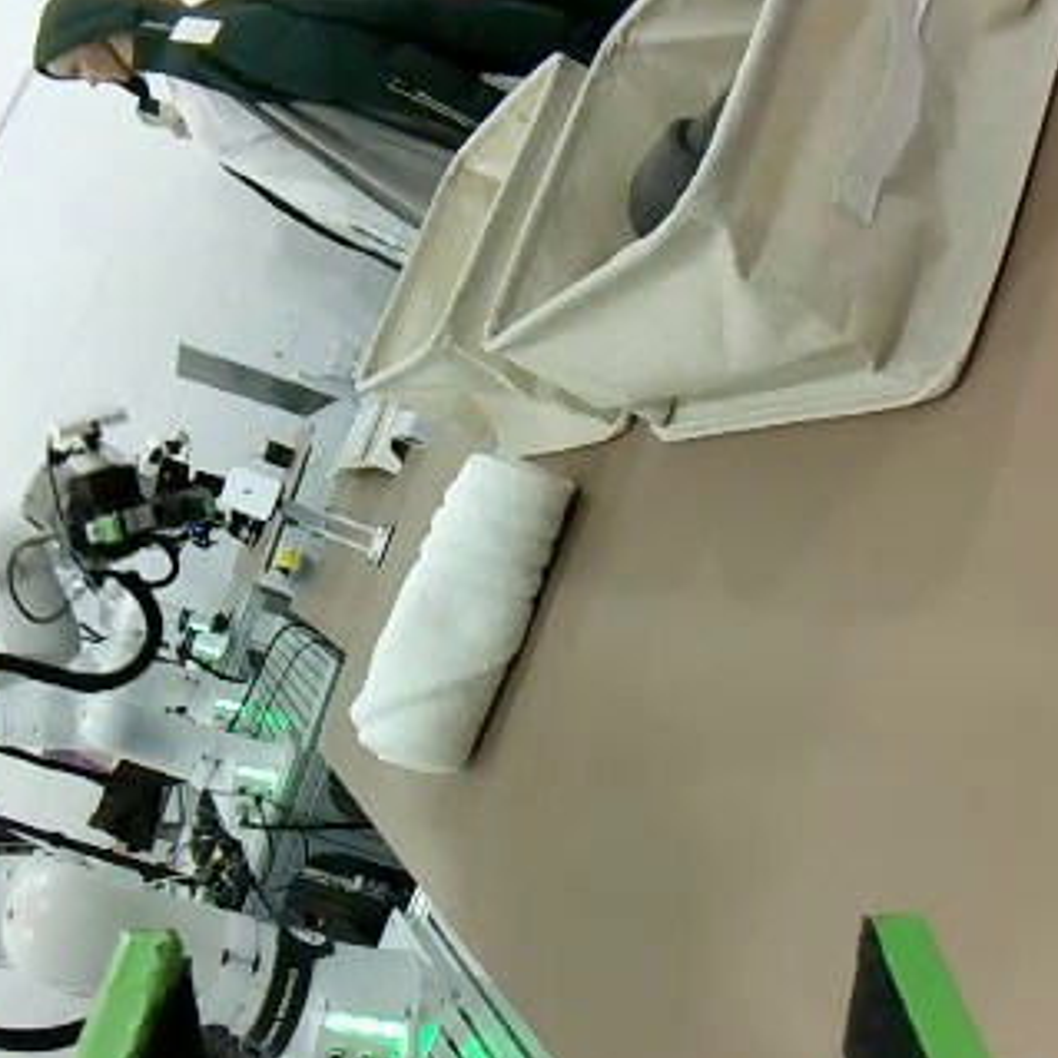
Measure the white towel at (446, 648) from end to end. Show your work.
Actual span ≈ 21.0 cm
Edges: (395, 765), (528, 465)
Span in the image = √((528 - 395)² + (765 - 465)²) = 328 px
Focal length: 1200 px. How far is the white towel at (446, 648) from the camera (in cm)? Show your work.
Depth = focal length · actual span / span in the image = 1200 · 21.0 / 328 = 76.8 cm
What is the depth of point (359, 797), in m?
1.002
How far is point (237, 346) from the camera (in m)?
4.503
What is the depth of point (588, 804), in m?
0.601
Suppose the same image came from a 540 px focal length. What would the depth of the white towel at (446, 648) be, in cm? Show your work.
Depth = focal length · actual span / span in the image = 540 · 21.0 / 328 = 34.6 cm
